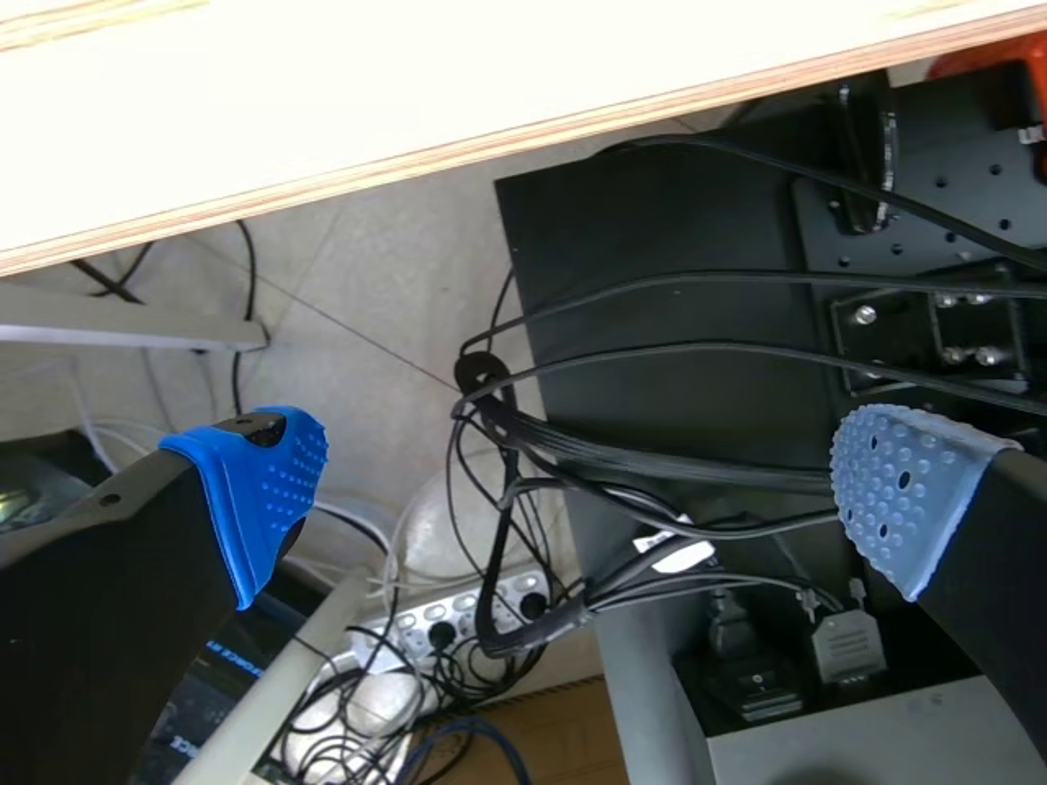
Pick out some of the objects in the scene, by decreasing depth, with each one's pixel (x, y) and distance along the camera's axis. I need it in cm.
white power strip: [414, 623]; 88.5 cm
cardboard box: [565, 735]; 83.4 cm
gray cable connector: [848, 646]; 32.1 cm

